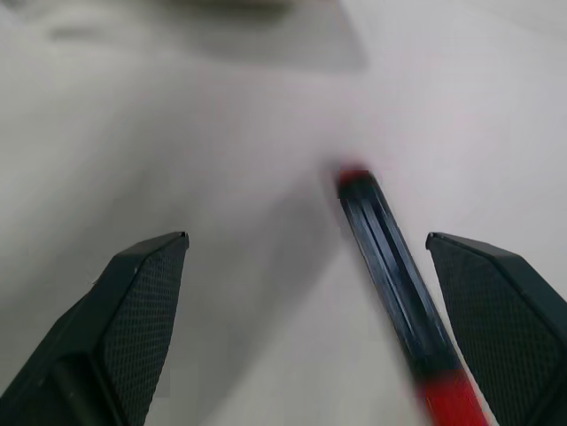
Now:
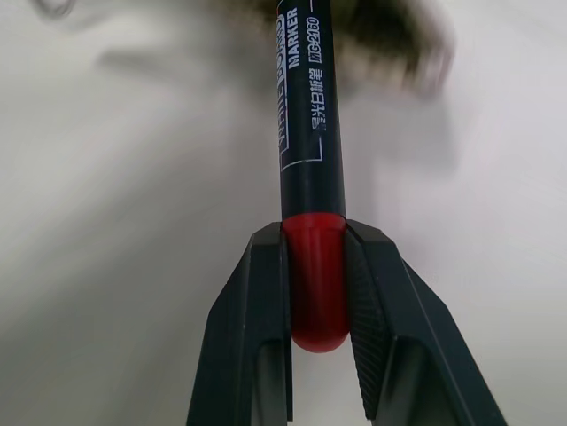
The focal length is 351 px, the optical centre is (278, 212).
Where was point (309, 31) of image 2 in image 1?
out of view
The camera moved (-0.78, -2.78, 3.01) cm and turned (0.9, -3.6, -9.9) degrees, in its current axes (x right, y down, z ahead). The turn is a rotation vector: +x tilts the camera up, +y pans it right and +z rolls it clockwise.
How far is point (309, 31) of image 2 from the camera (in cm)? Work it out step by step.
In image 1: out of view, so can't triangulate
Depth: about 10.1 cm
